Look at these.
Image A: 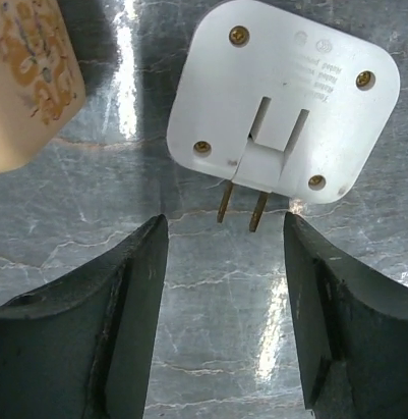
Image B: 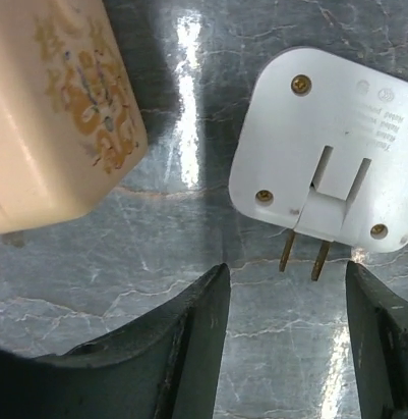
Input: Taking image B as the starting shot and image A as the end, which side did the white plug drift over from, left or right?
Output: Right.
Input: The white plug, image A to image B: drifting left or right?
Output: Right.
